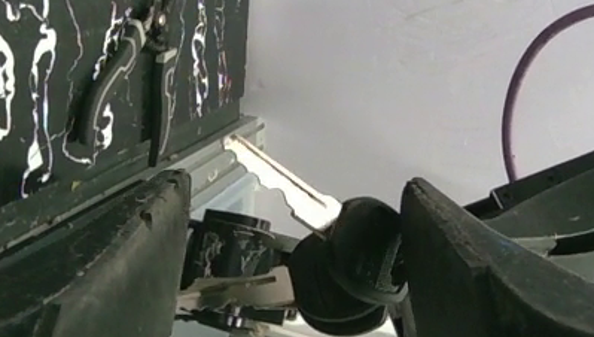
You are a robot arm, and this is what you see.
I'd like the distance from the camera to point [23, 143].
approx. 41.5 cm
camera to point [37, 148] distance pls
approx. 42.9 cm
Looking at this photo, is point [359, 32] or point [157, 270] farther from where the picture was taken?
point [359, 32]
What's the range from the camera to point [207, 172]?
approx. 68.2 cm
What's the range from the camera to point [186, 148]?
approx. 64.3 cm
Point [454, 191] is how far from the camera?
approx. 73.9 cm
